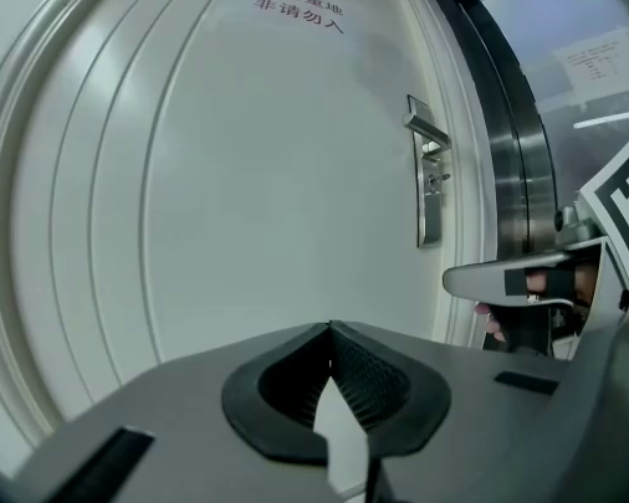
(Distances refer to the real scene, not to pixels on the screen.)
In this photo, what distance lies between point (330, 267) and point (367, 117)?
263 millimetres

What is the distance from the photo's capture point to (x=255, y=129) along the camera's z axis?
0.21 m

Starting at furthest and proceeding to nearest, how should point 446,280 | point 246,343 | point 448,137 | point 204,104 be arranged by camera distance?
point 448,137 → point 204,104 → point 446,280 → point 246,343

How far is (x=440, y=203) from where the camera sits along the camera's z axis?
13.34 inches

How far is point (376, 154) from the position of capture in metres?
0.28

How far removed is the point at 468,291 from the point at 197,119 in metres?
0.34

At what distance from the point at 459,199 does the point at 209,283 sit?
18.77 inches

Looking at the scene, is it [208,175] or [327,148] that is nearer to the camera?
[208,175]

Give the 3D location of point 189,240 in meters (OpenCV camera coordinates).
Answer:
(-0.146, -0.011, 0.199)

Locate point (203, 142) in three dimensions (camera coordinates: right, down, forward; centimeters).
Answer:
(-13.9, -13.1, 18.9)

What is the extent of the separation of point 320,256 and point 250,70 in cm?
29.2

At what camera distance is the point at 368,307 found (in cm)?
29.8

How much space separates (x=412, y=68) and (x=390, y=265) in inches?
18.81

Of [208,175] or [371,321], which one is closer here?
[208,175]

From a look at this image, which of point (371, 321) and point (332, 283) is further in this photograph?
point (371, 321)

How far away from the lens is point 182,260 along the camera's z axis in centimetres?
19.8

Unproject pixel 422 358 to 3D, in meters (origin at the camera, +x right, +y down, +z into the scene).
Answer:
(0.042, 0.044, 0.064)

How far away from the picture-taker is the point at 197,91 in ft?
0.57

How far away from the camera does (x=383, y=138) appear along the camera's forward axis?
283 mm

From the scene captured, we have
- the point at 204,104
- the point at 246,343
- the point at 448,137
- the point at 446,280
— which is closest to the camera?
the point at 246,343

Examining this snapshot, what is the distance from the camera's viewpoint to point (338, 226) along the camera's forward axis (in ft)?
0.87

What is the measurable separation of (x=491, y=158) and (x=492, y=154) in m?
0.02

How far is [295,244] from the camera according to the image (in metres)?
0.25
